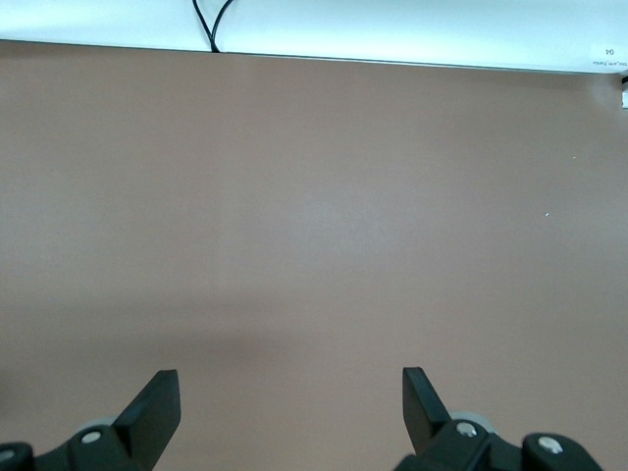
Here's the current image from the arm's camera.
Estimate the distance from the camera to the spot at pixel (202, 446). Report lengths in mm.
Approx. 623 millimeters.

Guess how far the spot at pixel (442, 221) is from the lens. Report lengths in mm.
Approx. 671 millimeters.

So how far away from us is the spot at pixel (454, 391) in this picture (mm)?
Approx. 659 millimeters.

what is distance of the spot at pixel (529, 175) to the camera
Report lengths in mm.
Approx. 688 millimeters.

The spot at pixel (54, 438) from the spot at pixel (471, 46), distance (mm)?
Approx. 955 millimeters.

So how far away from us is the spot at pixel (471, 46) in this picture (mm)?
Approx. 657 millimeters.

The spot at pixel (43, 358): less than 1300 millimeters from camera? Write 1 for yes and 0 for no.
1

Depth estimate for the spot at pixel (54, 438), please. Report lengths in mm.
Approx. 605 millimeters.

